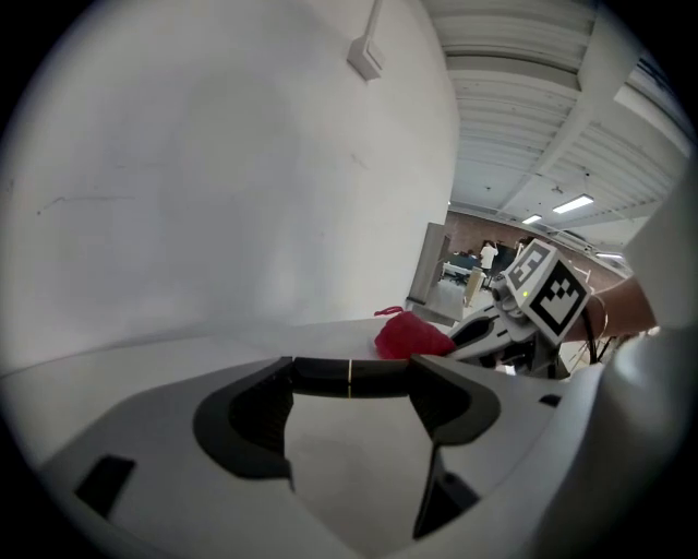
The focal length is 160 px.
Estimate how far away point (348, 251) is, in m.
0.442
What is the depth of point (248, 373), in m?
0.065
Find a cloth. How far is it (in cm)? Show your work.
Position in the image: (410, 334)
Opposite edges: (378, 333), (443, 333)
Size in the image = 443 − 378 = 65 px
True size ≈ 9.2 cm
Depth = focal length × true size ÷ size in the image = 160 × 9.2 ÷ 65 = 22.6 cm
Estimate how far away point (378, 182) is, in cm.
44.3
